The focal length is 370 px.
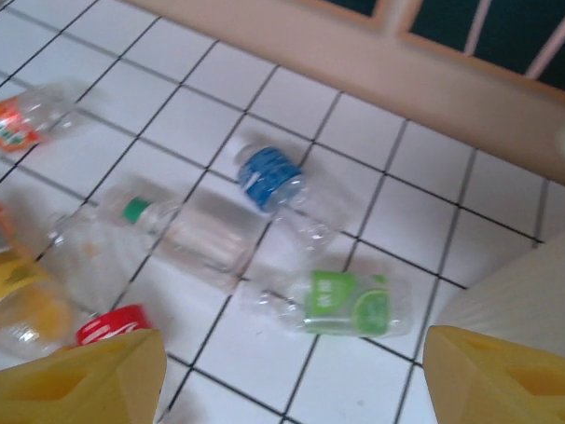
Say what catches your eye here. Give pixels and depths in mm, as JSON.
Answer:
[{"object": "green-label bottle", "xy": [347, 304], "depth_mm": 336}, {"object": "bin", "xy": [529, 293], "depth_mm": 242}, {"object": "blue-label bottle", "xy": [272, 180], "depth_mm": 380}]

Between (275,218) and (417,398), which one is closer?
(417,398)

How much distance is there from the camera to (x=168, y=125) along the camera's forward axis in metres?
0.473

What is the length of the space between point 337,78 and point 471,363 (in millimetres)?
497

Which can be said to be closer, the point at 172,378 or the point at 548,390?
the point at 548,390

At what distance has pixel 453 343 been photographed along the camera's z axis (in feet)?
0.254

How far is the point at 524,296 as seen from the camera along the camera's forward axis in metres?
0.247

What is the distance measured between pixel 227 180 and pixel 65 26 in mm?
351

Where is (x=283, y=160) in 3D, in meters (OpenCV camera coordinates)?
(0.002, -0.055, 0.394)

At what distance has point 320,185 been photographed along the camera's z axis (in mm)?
451

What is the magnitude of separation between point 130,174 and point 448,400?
42.9cm

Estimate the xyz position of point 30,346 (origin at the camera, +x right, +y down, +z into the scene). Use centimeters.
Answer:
(-22.7, 12.1, 33.0)

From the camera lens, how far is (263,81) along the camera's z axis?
51.6 centimetres

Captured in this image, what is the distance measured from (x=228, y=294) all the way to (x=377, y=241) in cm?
17.8

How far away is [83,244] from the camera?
0.399 m

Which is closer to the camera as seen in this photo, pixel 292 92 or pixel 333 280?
pixel 333 280

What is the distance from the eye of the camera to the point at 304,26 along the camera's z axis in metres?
0.468

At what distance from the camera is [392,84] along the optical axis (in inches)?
19.07
